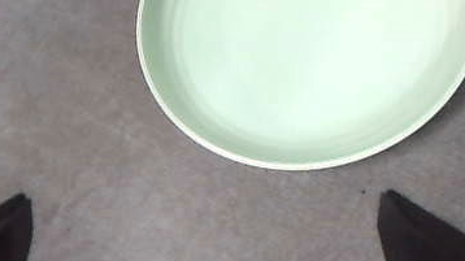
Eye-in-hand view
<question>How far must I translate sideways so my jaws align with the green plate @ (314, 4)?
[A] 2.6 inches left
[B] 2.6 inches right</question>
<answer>B</answer>
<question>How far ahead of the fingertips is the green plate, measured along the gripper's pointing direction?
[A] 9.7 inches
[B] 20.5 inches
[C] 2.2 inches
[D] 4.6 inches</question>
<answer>A</answer>
